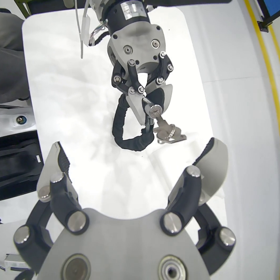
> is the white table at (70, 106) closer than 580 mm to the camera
yes
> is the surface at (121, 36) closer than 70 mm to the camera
no
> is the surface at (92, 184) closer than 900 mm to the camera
yes
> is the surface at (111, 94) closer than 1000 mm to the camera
yes
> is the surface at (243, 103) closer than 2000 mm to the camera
yes
